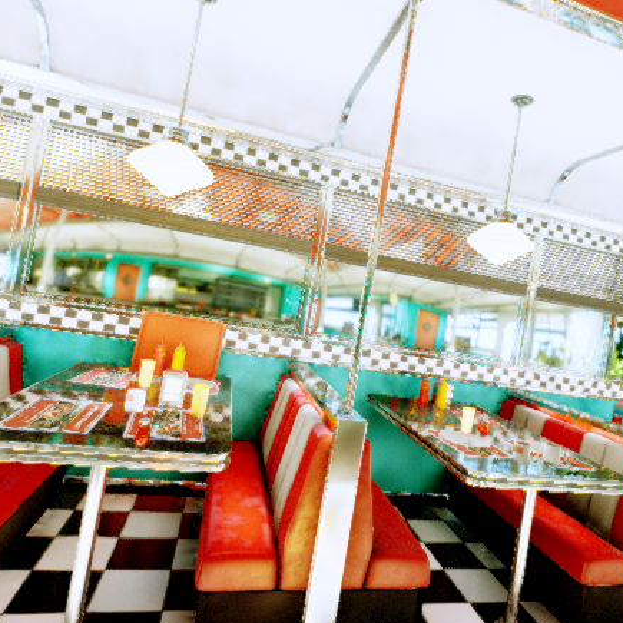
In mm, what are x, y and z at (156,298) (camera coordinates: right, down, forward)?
(-1108, -102, 3523)

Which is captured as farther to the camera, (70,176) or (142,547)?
(70,176)

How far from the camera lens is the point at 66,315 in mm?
3395

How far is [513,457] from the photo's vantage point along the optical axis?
7.75 feet

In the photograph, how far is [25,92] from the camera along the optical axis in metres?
3.28

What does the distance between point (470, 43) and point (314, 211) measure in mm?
1643

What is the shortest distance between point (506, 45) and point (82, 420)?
9.15 feet

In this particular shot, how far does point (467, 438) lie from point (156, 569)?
1.89m

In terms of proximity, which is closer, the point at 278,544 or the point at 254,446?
the point at 278,544

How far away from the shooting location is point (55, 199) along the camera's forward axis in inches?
131

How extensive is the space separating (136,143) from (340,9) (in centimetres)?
177

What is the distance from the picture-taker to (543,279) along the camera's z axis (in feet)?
13.3

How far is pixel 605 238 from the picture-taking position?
4107mm

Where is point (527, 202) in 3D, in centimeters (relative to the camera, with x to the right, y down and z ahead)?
(192, -96, 382)

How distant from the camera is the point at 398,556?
2197 mm

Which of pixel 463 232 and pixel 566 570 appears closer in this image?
pixel 566 570

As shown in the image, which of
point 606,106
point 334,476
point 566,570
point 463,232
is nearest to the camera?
point 334,476

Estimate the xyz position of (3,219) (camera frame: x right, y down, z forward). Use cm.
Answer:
(-204, -63, 334)

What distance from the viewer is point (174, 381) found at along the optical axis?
8.30 ft

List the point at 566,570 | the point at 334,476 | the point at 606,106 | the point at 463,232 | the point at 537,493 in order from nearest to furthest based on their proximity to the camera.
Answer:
the point at 334,476 → the point at 566,570 → the point at 606,106 → the point at 537,493 → the point at 463,232

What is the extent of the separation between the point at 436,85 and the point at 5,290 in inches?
125

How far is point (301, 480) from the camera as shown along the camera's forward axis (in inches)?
83.3

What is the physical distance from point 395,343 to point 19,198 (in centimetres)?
293
